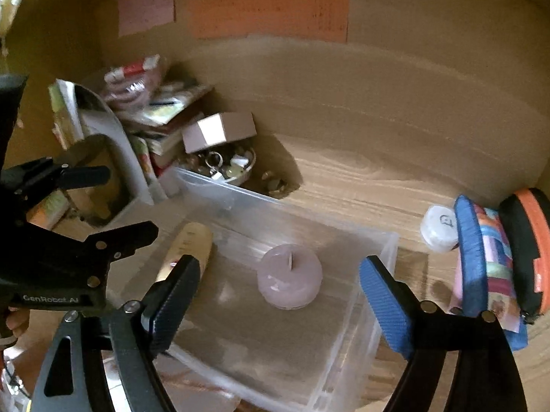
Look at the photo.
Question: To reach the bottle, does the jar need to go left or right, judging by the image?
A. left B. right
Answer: A

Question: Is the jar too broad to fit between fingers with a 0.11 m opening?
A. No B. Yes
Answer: A

